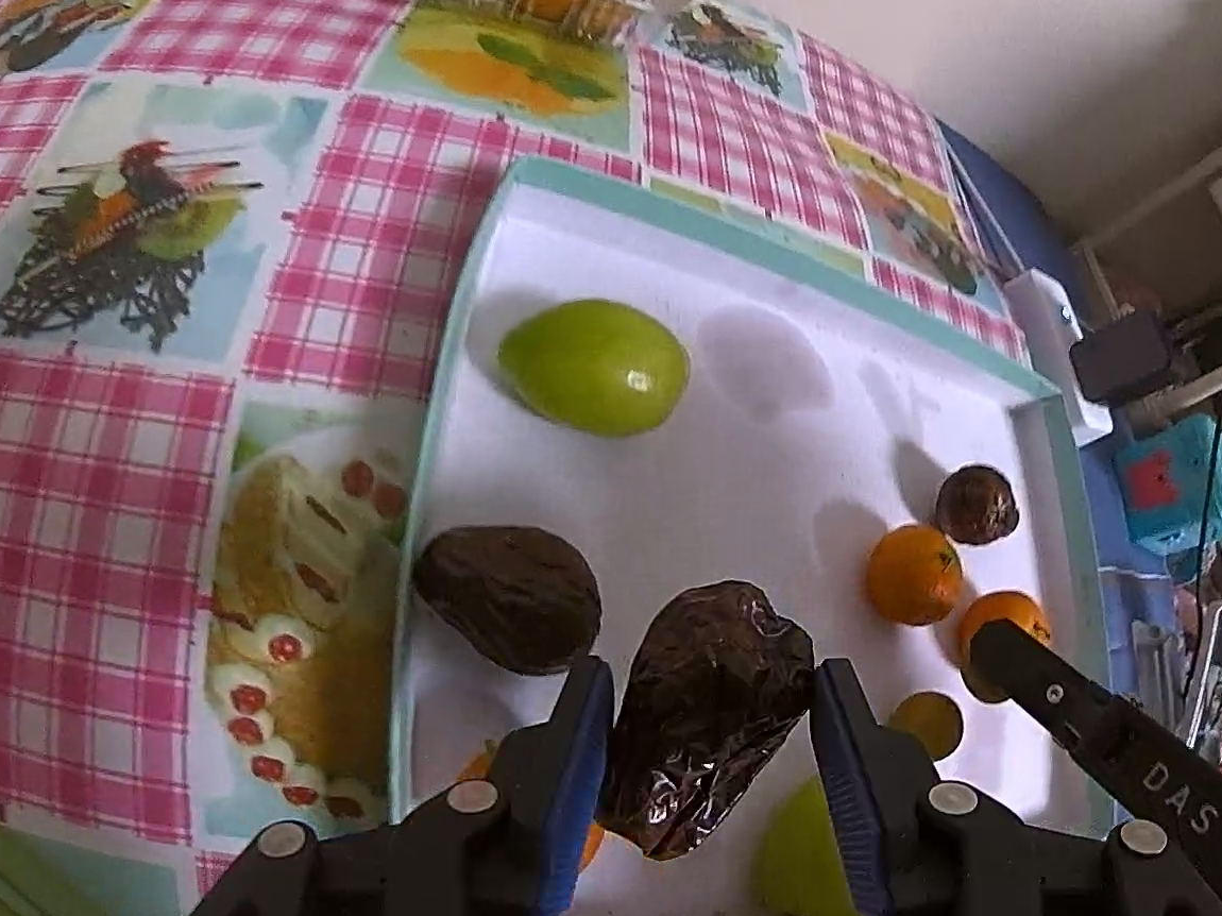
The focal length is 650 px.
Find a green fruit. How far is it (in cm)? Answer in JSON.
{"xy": [592, 365], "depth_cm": 16.4}
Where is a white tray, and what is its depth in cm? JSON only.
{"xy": [779, 306], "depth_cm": 25.1}
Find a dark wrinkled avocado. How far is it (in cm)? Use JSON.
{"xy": [710, 715], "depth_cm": 10.9}
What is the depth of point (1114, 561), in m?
0.349
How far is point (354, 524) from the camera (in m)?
0.152
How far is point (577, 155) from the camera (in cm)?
22.3
